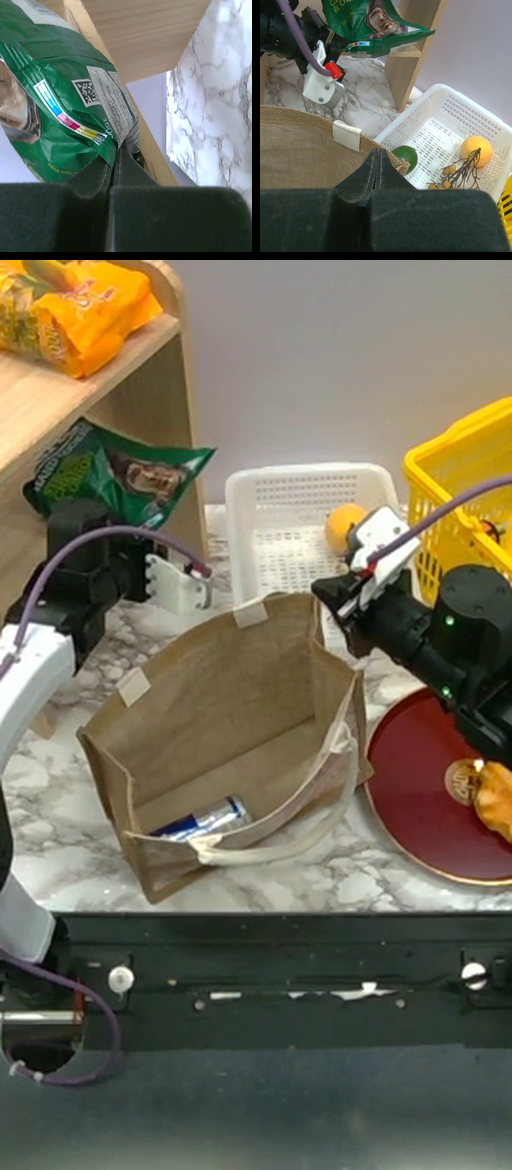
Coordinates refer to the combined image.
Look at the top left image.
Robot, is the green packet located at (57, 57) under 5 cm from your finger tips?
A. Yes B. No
B
